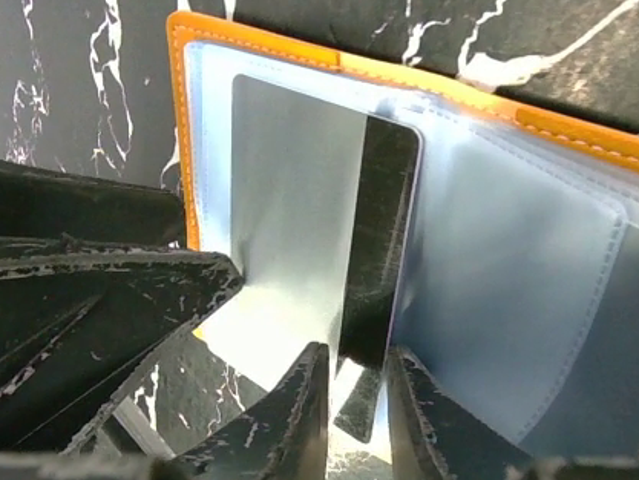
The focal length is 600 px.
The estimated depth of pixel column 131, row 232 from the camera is 19.0 cm.
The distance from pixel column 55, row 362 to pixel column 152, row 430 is 13.7 cm.
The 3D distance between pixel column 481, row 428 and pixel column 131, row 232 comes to 13.5 cm.
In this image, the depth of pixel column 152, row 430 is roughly 26.9 cm.
